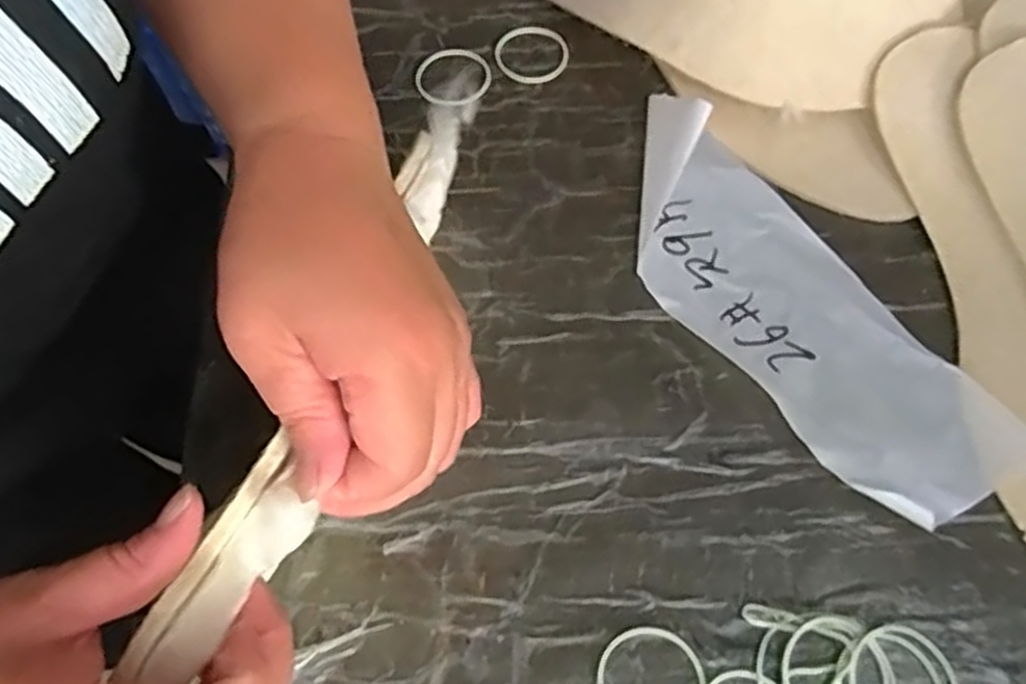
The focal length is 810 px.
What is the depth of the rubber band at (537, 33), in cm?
46.3
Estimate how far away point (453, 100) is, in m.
0.459
